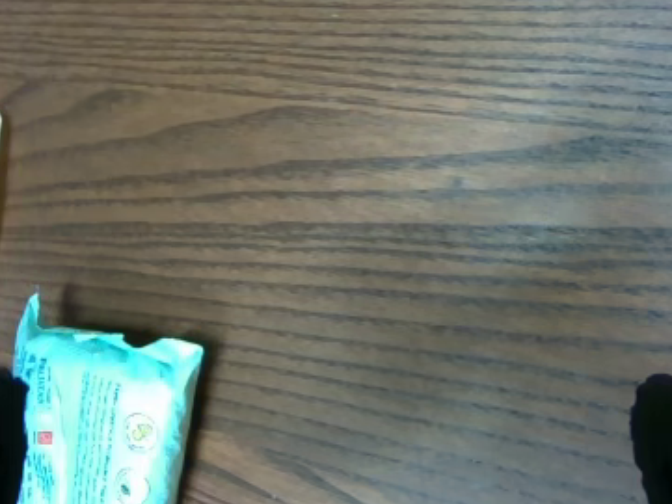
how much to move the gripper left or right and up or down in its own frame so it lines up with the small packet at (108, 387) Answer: Go 0.080 m left and 0.076 m down.
